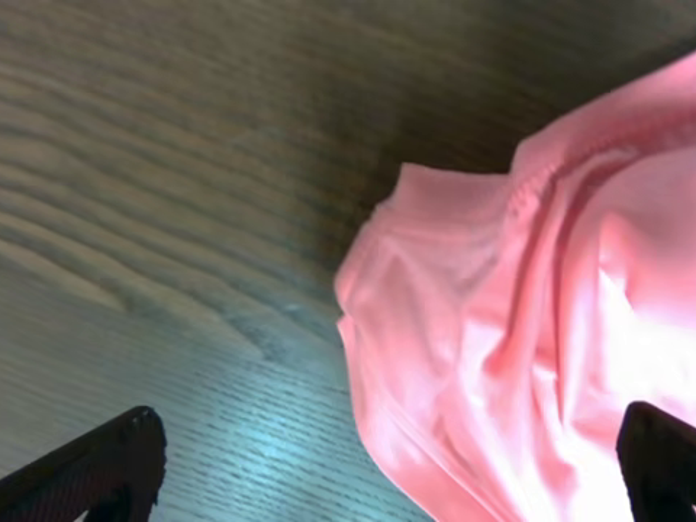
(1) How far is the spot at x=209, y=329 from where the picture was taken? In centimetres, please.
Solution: Roughly 19.9 centimetres.
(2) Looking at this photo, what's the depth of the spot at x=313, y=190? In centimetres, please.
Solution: Roughly 19.3 centimetres.
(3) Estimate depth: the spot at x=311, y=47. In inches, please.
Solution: Roughly 7.5 inches.
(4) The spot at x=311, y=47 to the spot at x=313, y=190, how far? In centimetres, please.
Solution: Roughly 5.8 centimetres.
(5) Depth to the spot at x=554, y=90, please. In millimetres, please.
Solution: Roughly 183 millimetres.
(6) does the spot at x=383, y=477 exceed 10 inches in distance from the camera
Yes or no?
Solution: No.
